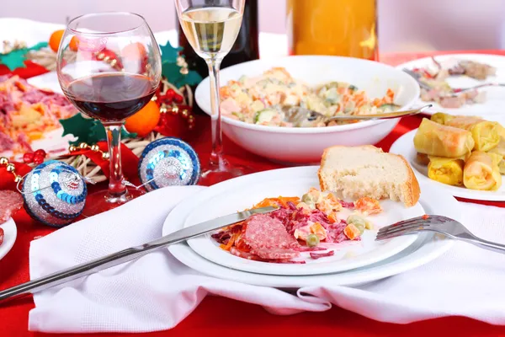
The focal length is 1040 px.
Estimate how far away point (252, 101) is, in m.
1.241
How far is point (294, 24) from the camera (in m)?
1.442
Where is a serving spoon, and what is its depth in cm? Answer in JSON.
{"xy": [311, 115], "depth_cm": 120.7}
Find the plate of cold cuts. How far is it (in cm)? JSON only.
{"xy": [292, 224], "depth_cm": 94.8}
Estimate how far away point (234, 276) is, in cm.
87.3
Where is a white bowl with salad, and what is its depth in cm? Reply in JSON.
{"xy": [310, 93], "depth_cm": 129.5}
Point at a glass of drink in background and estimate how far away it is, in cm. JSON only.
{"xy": [109, 82], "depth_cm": 101.6}
